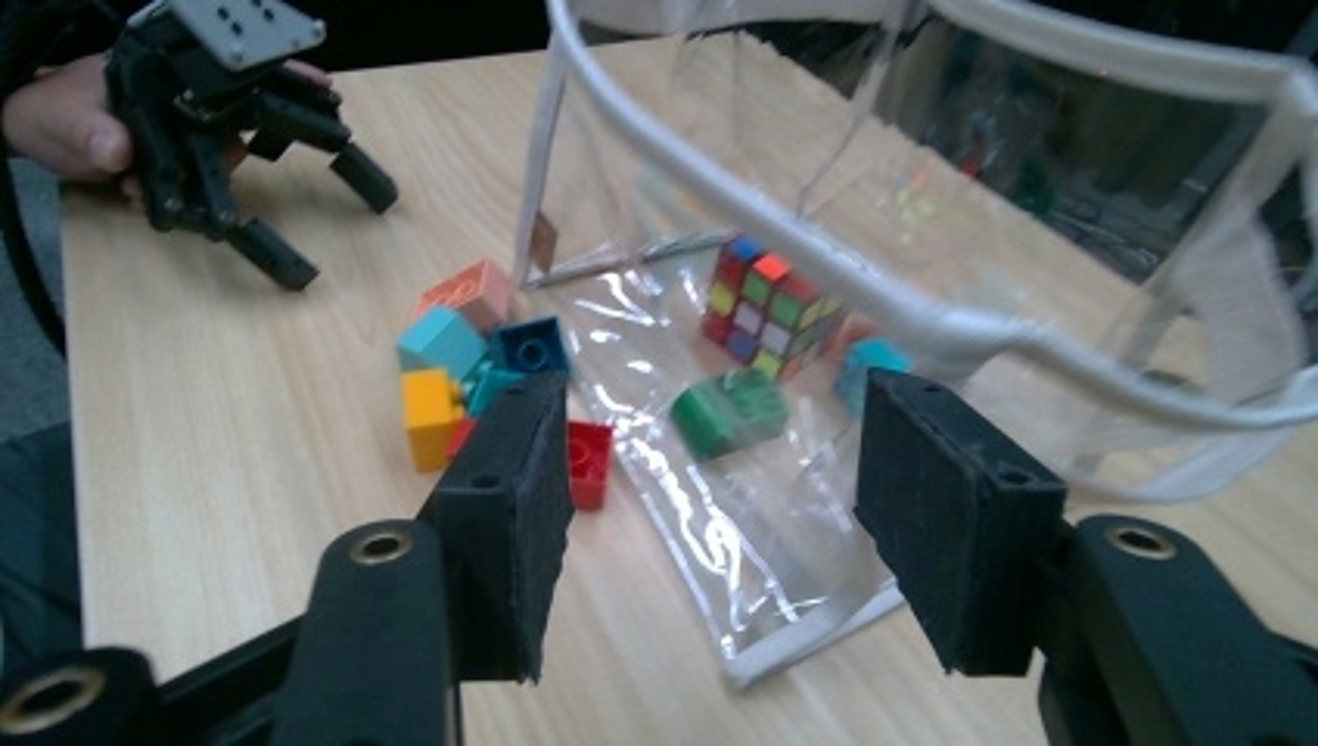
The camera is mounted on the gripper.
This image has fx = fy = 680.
Query: how far the green brick at (732, 411) from the colour cube at (769, 306)
In inches, please.
Result: 2.2 inches
Query: Okay, and how long is the green brick (inches)?
Result: 2.1 inches
Query: 2.9 inches wide hole, the green brick pass or not
Return a boolean.
Result: True
Query: How far from the camera would you say the green brick is (inches)?
Result: 12.4 inches
